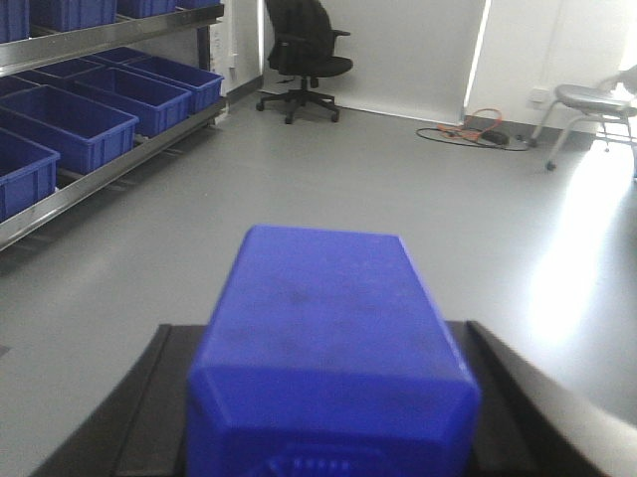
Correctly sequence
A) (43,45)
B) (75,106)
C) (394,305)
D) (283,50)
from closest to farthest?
1. (394,305)
2. (43,45)
3. (75,106)
4. (283,50)

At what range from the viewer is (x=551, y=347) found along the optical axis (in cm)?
163.9

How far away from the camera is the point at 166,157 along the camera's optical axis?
281.1cm

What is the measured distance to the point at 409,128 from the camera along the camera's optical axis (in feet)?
11.919

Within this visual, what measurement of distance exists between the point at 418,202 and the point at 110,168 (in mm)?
1478

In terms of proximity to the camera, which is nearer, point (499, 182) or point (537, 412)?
point (537, 412)

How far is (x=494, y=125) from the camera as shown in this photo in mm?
3641

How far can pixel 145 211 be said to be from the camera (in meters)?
2.250

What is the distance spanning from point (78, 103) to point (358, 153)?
1597 millimetres

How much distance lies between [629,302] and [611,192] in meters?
1.172

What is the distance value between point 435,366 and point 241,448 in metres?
0.031

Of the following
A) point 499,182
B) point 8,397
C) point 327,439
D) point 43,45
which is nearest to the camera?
point 327,439

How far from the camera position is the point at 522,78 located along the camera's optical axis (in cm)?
349.2

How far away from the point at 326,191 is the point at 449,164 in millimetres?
917

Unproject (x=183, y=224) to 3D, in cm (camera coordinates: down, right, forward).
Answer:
(1.0, -59.1, 216.8)

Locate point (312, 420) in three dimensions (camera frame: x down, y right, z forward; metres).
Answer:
(0.027, -0.001, 0.067)

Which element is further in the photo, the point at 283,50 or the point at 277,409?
the point at 283,50

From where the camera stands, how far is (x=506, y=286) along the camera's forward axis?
192.9cm

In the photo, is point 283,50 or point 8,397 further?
point 283,50

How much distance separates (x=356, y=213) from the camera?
2387mm

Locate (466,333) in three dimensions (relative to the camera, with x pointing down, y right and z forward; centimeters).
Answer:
(2.3, 3.1, 10.3)

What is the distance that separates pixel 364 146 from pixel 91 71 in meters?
1.643

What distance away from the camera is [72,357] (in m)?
1.445
